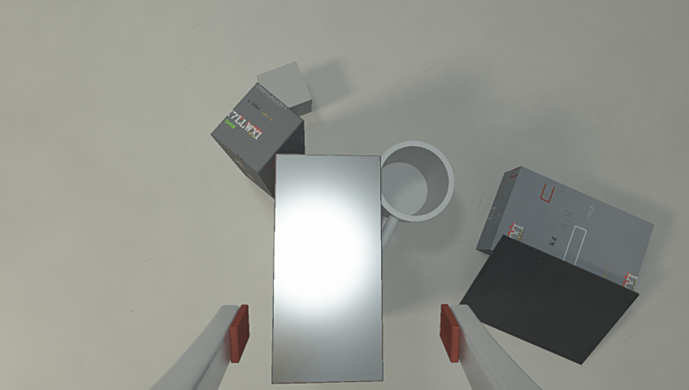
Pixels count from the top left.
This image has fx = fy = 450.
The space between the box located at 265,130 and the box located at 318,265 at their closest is 0.5cm.
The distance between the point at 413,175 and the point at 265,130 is 20.3cm.
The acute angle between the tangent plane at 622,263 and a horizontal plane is 0°.
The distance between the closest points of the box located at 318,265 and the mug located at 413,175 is 1.2cm.
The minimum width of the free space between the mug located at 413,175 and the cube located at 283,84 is 8.4cm.
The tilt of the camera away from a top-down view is 8°.
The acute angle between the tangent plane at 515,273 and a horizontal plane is 31°.
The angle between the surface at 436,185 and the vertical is 3°.
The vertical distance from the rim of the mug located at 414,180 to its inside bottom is 5.9cm.
